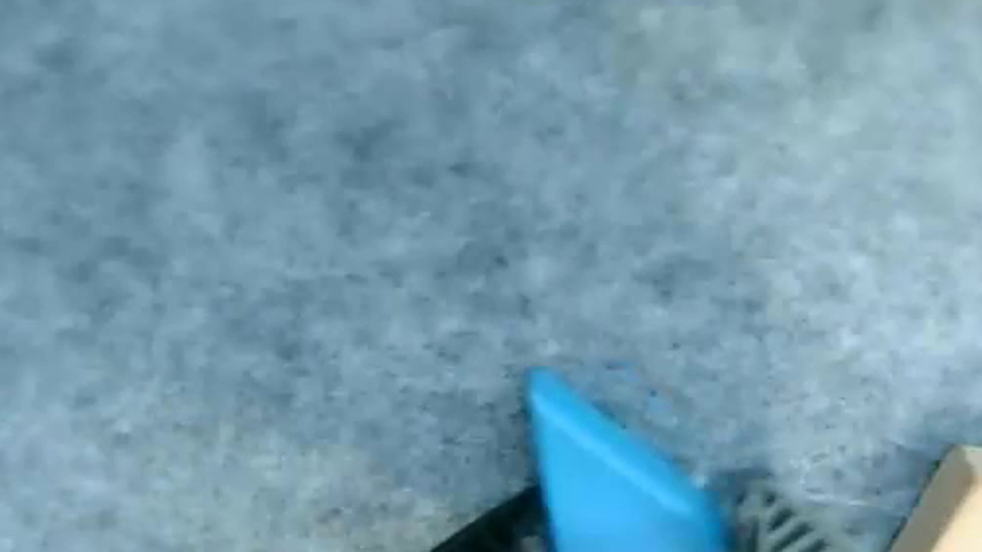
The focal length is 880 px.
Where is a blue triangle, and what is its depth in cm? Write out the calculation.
Position in the image: (607, 515)
Edge pixels: (548, 524), (717, 499)
Size in the image = sqrt((717 - 548)^2 + (524 - 499)^2) = 171 px
Actual size ≈ 2.4 cm
Depth = focal length * actual size / size in the image = 880 * 2.4 / 171 = 12.4 cm
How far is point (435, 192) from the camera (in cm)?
10.9
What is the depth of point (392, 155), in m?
0.11
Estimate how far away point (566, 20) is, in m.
0.10
